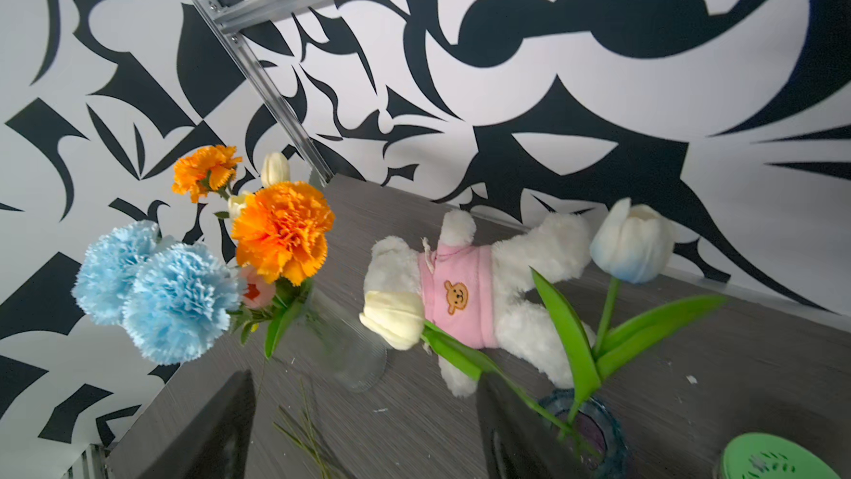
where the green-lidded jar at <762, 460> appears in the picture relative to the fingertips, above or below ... below
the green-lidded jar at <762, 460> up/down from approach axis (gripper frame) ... 20 centimeters down
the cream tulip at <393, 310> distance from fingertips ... 12 centimeters
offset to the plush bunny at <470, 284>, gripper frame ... 11 centimeters right, then 18 centimeters down, then 26 centimeters forward
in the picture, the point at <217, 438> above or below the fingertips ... below
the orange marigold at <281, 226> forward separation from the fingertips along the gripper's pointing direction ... 14 centimeters
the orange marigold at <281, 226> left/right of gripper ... left
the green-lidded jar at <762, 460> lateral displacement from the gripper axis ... 30 centimeters right
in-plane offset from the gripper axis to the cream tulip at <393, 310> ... 1 centimeter right, then 7 centimeters down
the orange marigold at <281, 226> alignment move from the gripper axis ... 7 centimeters left, then 3 centimeters down
